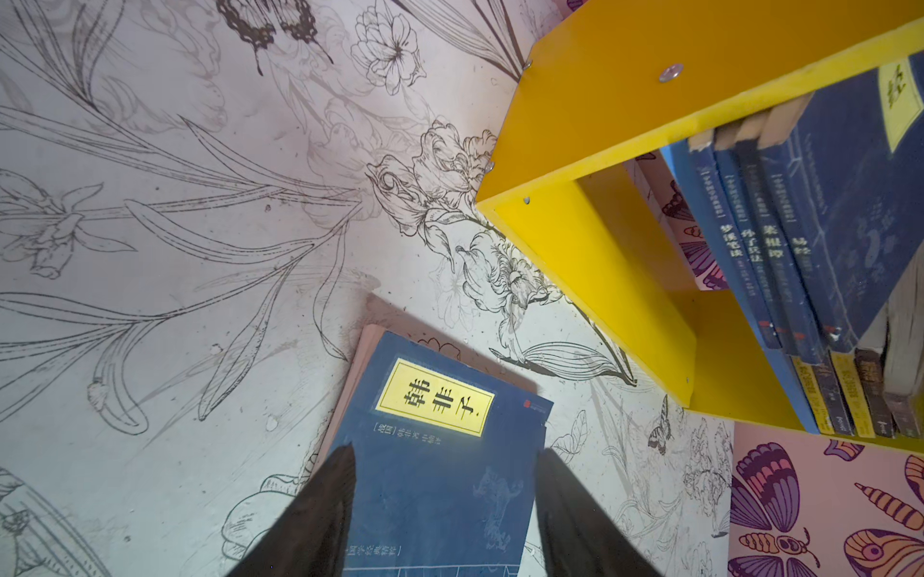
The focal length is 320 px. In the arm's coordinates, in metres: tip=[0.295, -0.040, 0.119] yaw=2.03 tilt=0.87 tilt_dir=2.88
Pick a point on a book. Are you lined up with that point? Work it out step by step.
Book: at (444, 431)
Where the gripper would land if it went straight down: (315, 404)
Offset right in the image ≈ 0.081 m
Offset up in the image ≈ -0.024 m
Image right, in the arm's axes = (cos(yaw), sin(yaw)) = (cos(2.03), sin(2.03)) = (-0.443, 0.896)
Image up, in the arm's axes = (-sin(yaw), cos(yaw)) = (-0.896, -0.443)
Move = offset right × image right + offset up × image up = 0.081 × (-0.443, 0.896) + (-0.024) × (-0.896, -0.443) = (-0.014, 0.083) m
Target = tip + move = (0.295, -0.040) + (-0.014, 0.083) = (0.281, 0.043) m
Length of the move = √((-0.014)² + 0.083²) = 0.084 m
Lined up (within 0.02 m)? 0.084 ≥ 0.02, so no
